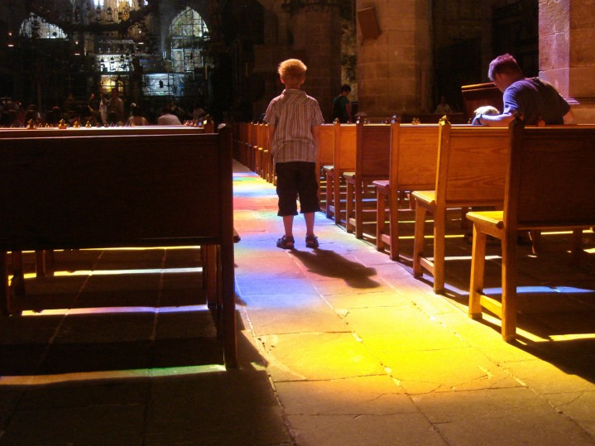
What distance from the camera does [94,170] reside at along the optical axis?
3.15m

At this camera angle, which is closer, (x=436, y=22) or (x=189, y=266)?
(x=189, y=266)

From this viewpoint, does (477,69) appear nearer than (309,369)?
No

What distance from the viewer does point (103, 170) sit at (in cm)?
315

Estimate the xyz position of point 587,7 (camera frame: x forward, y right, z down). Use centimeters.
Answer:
(737, 274, -204)

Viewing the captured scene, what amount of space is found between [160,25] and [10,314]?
141ft

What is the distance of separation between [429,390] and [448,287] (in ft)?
6.14

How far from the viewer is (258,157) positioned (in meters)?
14.0

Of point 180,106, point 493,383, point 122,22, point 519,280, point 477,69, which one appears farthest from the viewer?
point 122,22

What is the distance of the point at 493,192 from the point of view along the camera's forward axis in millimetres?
4615

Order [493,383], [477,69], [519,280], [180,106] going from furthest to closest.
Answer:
[180,106] → [477,69] → [519,280] → [493,383]

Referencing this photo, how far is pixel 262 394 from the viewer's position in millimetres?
2890

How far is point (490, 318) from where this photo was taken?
3.99 m

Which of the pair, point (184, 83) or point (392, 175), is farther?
point (184, 83)

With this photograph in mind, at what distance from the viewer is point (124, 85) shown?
114 feet

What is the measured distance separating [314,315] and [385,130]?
2874 millimetres

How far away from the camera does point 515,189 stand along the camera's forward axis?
3.51m

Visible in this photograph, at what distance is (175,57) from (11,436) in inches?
1659

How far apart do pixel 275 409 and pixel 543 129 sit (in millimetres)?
1794

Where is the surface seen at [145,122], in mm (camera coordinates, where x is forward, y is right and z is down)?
(14211, -2766, -1819)

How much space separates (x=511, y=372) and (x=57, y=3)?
47999 mm

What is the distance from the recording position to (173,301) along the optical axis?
4.47 m

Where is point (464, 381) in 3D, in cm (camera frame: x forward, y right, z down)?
(301, 64, 61)
